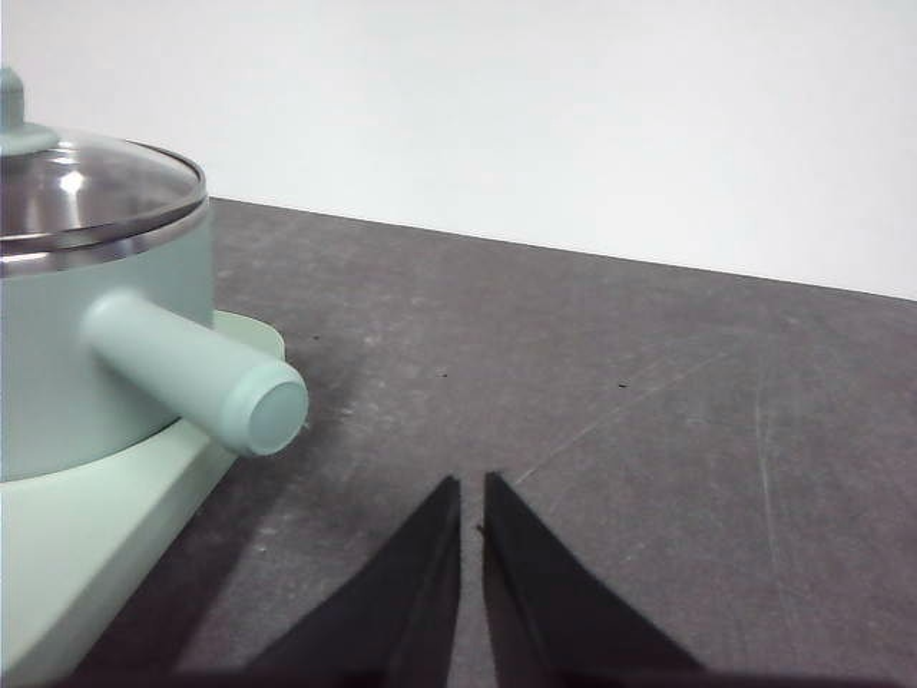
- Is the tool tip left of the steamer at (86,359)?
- No.
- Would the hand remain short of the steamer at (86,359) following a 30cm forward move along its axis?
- No.
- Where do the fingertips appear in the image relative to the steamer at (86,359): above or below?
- Below.
